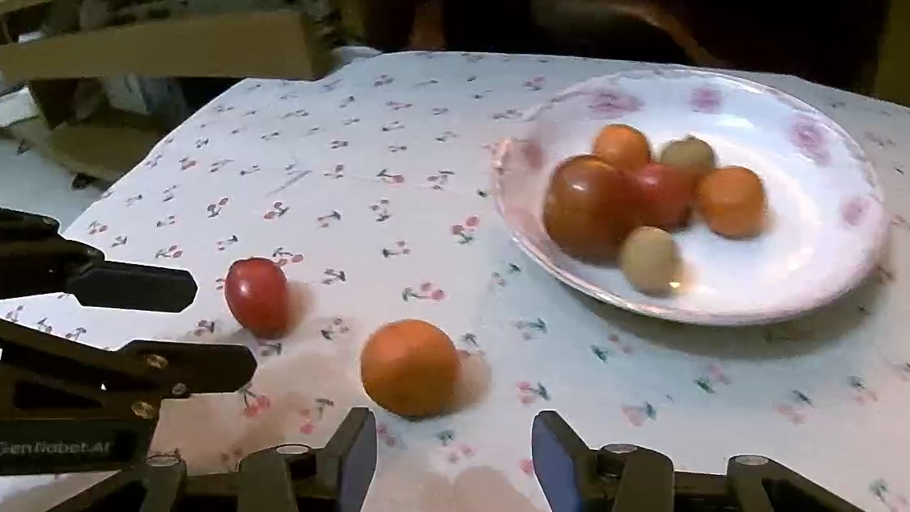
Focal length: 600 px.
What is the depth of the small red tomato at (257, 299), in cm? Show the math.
True size ≈ 3.5 cm
Edges: (251, 258), (263, 338)
Apparent size = √((263 - 251)² + (338 - 258)²) = 81 px
Distance from the camera = focal length × true size / apparent size = 600 × 3.5 / 81 = 25.9 cm
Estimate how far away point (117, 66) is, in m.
0.555
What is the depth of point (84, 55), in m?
0.577
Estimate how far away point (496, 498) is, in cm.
19.0
